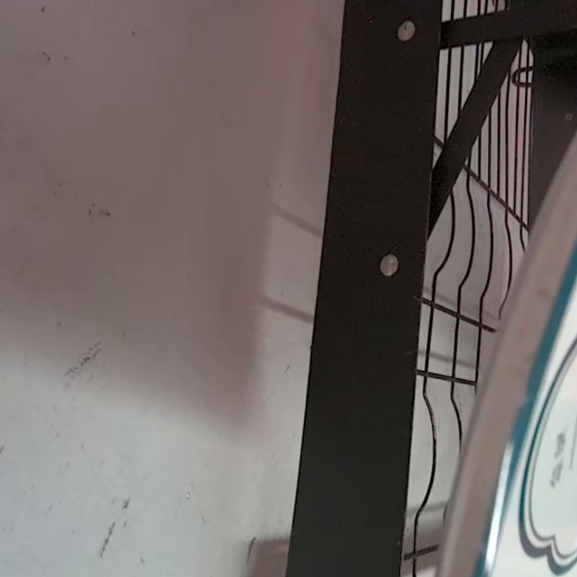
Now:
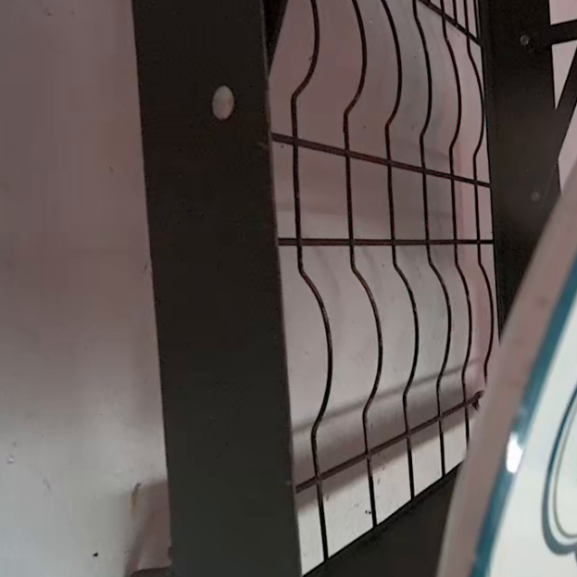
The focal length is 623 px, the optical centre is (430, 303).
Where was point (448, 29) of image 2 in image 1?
[508, 217]
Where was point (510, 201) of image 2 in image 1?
hidden
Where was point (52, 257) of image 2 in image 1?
[238, 350]
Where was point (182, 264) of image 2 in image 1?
[336, 370]
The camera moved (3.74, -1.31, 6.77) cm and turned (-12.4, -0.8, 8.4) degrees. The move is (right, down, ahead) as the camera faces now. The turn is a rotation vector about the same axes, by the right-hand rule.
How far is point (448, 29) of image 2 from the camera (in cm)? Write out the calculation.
Match in image 1: (508, 217)
Lens distortion: small, but non-square pixels can throw off triangulation
Depth by eye: about 37.6 cm
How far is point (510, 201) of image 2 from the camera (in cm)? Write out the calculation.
Match in image 1: hidden, so can't triangulate
Depth by eye: about 42.1 cm
